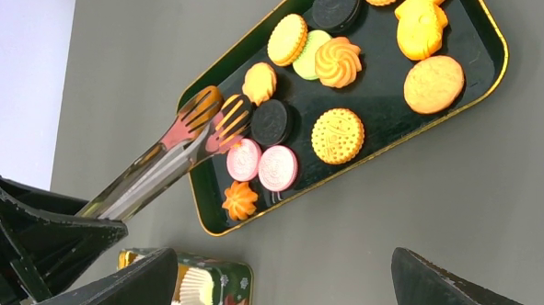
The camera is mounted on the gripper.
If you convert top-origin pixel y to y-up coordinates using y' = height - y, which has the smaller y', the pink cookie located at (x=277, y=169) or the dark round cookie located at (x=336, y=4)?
the pink cookie
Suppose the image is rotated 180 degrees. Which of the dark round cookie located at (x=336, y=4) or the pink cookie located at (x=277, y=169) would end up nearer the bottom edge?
the dark round cookie
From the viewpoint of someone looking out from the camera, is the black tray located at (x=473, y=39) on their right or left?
right
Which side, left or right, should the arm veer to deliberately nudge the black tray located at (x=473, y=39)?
right
